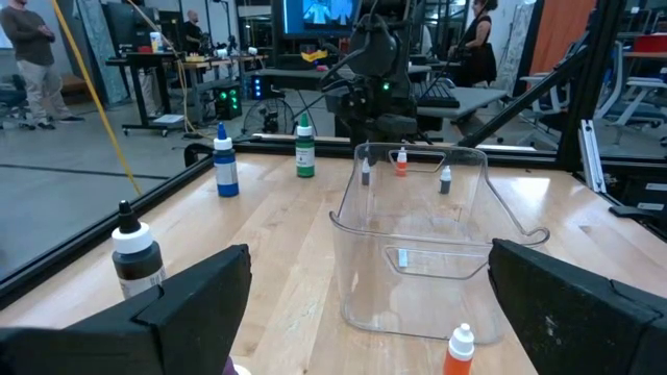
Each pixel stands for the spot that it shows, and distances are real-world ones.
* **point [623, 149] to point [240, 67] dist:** 4.0 metres
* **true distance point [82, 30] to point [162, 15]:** 1.2 metres
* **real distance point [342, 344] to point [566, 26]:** 4.4 metres
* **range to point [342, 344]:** 0.3 metres
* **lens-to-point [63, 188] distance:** 2.5 metres
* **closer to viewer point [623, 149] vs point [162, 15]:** Point [623, 149]
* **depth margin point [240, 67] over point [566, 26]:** 0.7 metres
